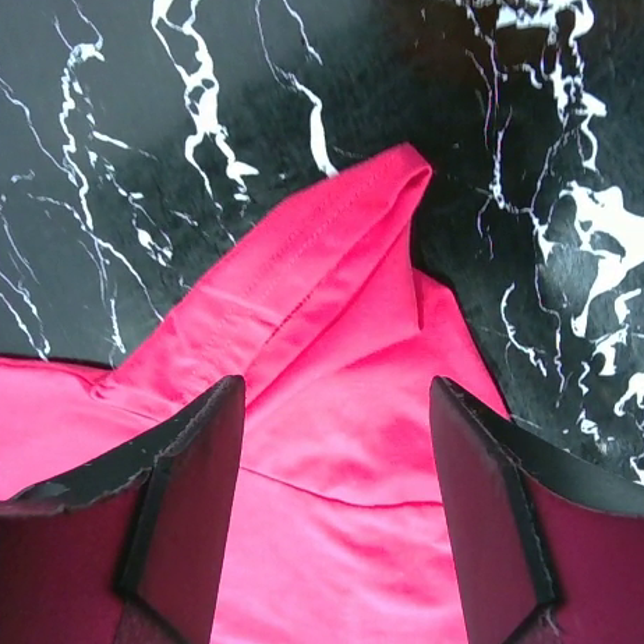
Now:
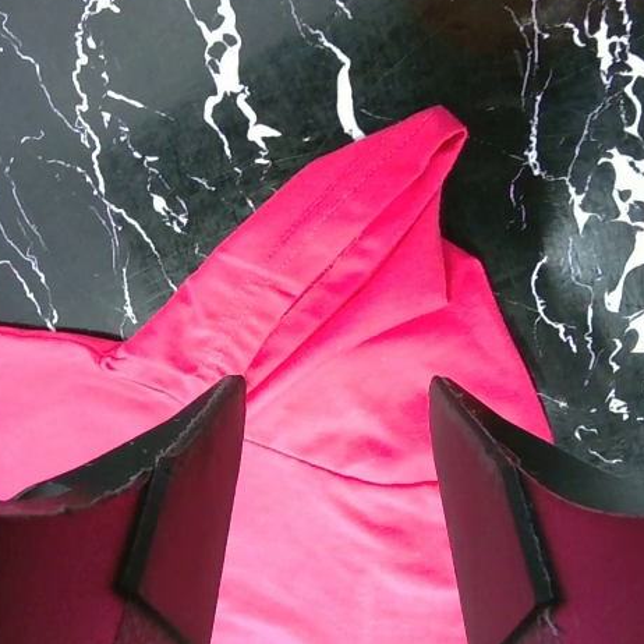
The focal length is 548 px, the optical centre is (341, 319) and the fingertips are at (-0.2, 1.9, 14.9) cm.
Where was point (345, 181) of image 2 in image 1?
[319, 216]
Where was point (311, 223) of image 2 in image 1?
[289, 256]
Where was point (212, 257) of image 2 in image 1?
[196, 288]
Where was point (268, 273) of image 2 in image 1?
[249, 304]
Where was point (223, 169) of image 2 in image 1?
[205, 205]
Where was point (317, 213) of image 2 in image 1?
[294, 246]
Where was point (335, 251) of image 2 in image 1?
[312, 282]
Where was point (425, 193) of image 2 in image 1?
[396, 226]
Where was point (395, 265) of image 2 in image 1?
[369, 295]
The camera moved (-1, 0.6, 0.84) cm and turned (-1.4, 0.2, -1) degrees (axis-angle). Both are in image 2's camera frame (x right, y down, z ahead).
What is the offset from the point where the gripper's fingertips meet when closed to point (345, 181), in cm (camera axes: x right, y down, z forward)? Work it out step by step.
Match in image 1: (319, 216)
Lens distortion: small
Corrected for the turn = (319, 216) rotated by (1.4, -0.2, 1) degrees = (319, 202)
Disparity in x = 319 − 345 = -26 px
Pixels from centre = 319 − 341 = -22 px
Depth = (focal length × move right − pixels from centre × move ahead) ÷ disparity = (548 × (-1) − (-22) × 0.84) ÷ (-26) = (-548 − (-18.48)) ÷ (-26) = -529.52 ÷ (-26) = 20.4 cm
Right of the camera = (x − centre x) × depth ÷ focal length = (345 − 341) × 20.4 ÷ 548 = 0.1 cm
Down from the camera = (y − centre y) × depth ÷ focal length = (181 − 319) × 20.4 ÷ 548 = -5.1 cm
From the fingertips = (right, down, depth) − fingertips = (0.1, -5.1, 20.4) − (-0.2, 1.9, 14.9) = (0.3, -7.0, 5.5) cm
Between the fingers? no
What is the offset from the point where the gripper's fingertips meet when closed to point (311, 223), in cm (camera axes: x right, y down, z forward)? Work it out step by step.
Match in image 1: (289, 256)
Lens distortion: small
Corrected for the turn = (289, 256) rotated by (1.4, -0.2, 1) degrees = (288, 241)
Disparity in x = 288 − 311 = -23 px
Pixels from centre = 288 − 341 = -53 px
Depth = (focal length × move right − pixels from centre × move ahead) ÷ disparity = (548 × (-1) − (-53) × 0.84) ÷ (-23) = (-548 − (-44.52)) ÷ (-23) = -503.48 ÷ (-23) = 21.9 cm
Right of the camera = (x − centre x) × depth ÷ focal length = (311 − 341) × 21.9 ÷ 548 = -1.2 cm
Down from the camera = (y − centre y) × depth ÷ focal length = (223 − 319) × 21.9 ÷ 548 = -3.8 cm
From the fingertips = (right, down, depth) − fingertips = (-1.2, -3.8, 21.9) − (-0.2, 1.9, 14.9) = (-1.0, -5.7, 7.0) cm
Between the fingers? no
